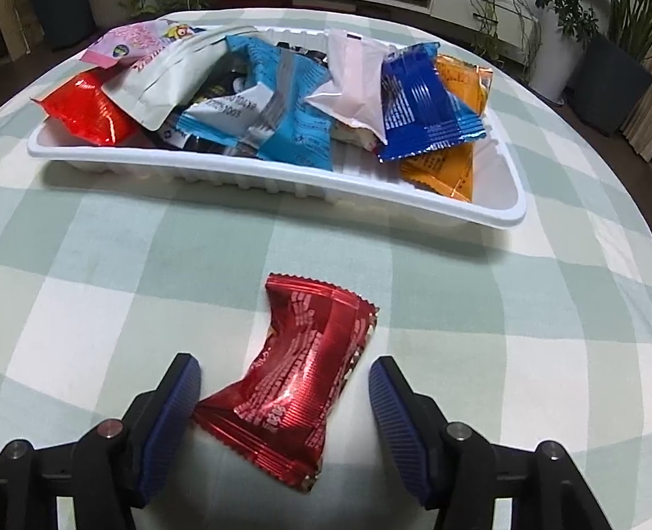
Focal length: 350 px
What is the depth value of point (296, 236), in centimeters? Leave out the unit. 15.1
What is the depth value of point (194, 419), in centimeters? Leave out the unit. 10.2
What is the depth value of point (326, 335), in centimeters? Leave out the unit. 11.3
